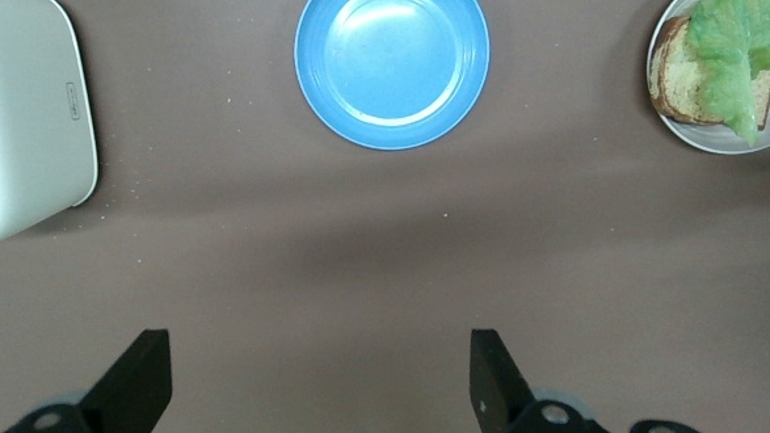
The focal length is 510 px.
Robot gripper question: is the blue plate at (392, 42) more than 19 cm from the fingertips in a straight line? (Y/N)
Y
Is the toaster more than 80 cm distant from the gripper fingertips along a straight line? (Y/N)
N
